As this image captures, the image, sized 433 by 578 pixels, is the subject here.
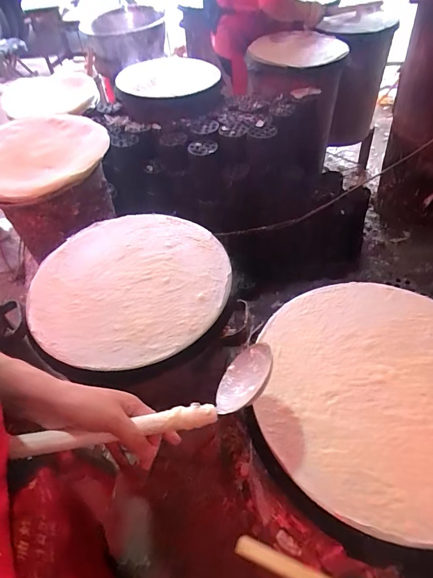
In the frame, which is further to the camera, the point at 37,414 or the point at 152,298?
the point at 152,298

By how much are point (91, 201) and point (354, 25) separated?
4.693 feet

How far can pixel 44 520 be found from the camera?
40.2 centimetres

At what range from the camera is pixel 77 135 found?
1037 millimetres

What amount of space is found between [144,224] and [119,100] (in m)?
0.868

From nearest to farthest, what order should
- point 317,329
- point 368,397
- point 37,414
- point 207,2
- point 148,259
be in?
point 37,414, point 368,397, point 317,329, point 148,259, point 207,2

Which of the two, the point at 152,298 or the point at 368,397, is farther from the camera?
the point at 152,298

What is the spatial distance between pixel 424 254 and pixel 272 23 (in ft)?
3.913

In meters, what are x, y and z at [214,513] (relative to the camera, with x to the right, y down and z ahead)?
(-0.007, 0.710, 1.155)

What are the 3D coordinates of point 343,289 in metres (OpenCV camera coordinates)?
(0.225, 0.001, 0.648)

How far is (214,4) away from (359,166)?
3.988ft

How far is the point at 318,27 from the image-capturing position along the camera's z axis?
5.217 ft

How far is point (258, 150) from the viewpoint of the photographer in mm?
1232

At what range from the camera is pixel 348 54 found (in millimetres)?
1392

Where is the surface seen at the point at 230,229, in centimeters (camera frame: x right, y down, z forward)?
(5.2, -21.5, 132.3)

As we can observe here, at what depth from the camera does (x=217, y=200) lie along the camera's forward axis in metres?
1.305

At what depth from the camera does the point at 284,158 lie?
124.2 cm

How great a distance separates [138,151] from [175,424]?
1147 millimetres

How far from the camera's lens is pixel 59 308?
0.668 metres

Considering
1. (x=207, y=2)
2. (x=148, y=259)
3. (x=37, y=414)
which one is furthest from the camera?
(x=207, y=2)

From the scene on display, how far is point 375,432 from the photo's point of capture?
47.2cm

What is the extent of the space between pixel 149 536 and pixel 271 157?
1.263 meters

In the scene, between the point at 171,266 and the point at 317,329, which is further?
the point at 171,266
